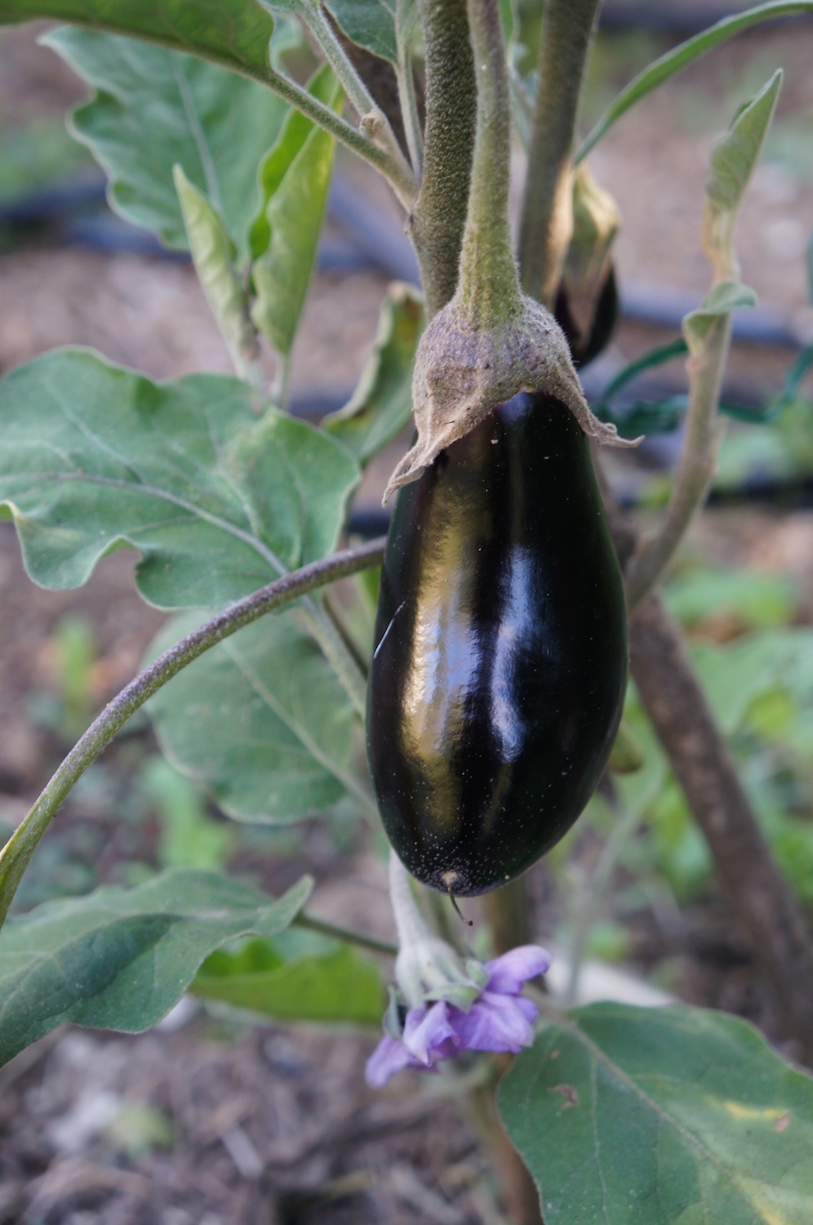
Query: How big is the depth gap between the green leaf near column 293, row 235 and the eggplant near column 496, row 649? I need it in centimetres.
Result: 12.2
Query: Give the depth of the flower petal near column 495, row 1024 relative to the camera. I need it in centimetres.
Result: 42.2
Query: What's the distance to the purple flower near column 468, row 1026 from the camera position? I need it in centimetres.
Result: 42.3
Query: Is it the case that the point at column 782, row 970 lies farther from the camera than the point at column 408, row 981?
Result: yes
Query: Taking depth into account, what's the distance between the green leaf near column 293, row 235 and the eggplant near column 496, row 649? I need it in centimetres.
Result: 19.0
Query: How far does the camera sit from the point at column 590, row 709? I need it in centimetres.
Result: 38.5
